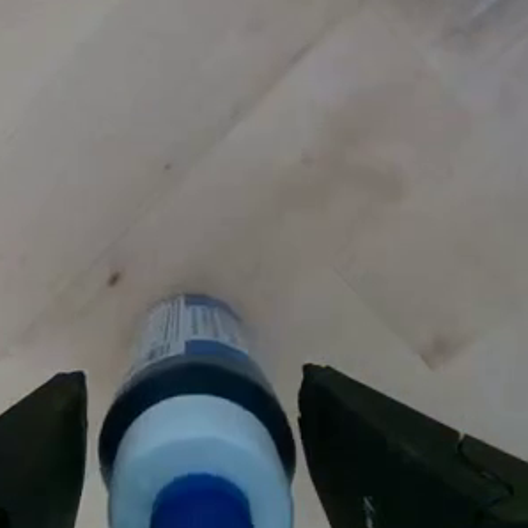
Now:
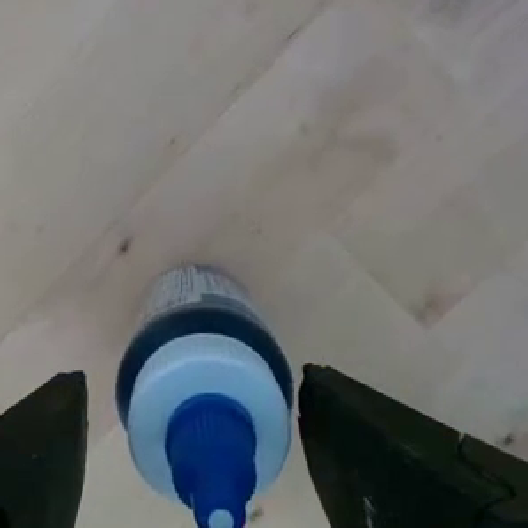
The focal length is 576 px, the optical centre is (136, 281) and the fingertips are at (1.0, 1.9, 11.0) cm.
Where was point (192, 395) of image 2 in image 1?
[182, 474]
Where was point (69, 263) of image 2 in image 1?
[57, 293]
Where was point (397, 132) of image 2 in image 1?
[406, 164]
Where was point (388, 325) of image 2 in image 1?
[397, 365]
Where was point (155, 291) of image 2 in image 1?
[147, 324]
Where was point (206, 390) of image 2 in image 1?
[197, 470]
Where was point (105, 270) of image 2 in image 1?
[95, 301]
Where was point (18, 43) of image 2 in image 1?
[4, 58]
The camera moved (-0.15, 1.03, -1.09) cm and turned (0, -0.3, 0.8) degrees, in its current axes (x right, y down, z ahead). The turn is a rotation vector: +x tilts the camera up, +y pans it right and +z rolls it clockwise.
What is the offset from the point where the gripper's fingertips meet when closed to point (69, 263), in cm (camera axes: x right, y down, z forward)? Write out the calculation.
In image 1: (57, 293)
Lens distortion: small
Without the rotation = (57, 293) rotated by (0, 0.3, -0.8) degrees = (60, 294)
Disparity in y = 294 − 263 = 31 px
Pixels from centre = 294 − 281 = 13 px
Depth = (focal length × move down − pixels from centre × move ahead) ÷ disparity = (576 × 1.03 − 13 × (-1.09)) ÷ 31 = (593.28 − (-14.17)) ÷ 31 = 607.45 ÷ 31 = 19.6 cm
Right of the camera = (x − centre x) × depth ÷ focal length = (69 − 136) × 19.6 ÷ 576 = -2.3 cm
Down from the camera = (y − centre y) × depth ÷ focal length = (263 − 281) × 19.6 ÷ 576 = -0.6 cm
Offset = (right, down, depth) − fingertips = (-2.3, -0.6, 19.6) − (1.0, 1.9, 11.0) = (-3.3, -2.5, 8.6) cm
Between the fingers? no
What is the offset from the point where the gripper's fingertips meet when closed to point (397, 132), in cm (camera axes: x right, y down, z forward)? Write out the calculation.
In image 1: (406, 164)
Lens distortion: small
Without the rotation = (406, 164) rotated by (0, 0.3, -0.8) degrees = (408, 160)
Disparity in y = 160 − 132 = 28 px
Pixels from centre = 160 − 281 = -121 px
Depth = (focal length × move down − pixels from centre × move ahead) ÷ disparity = (576 × 1.03 − (-121) × (-1.09)) ÷ 28 = (593.28 − 131.89) ÷ 28 = 461.39 ÷ 28 = 16.5 cm
Right of the camera = (x − centre x) × depth ÷ focal length = (397 − 136) × 16.5 ÷ 576 = 7.5 cm
Down from the camera = (y − centre y) × depth ÷ focal length = (132 − 281) × 16.5 ÷ 576 = -4.3 cm
Offset = (right, down, depth) − fingertips = (7.5, -4.3, 16.5) − (1.0, 1.9, 11.0) = (6.5, -6.2, 5.5) cm
Between the fingers? no
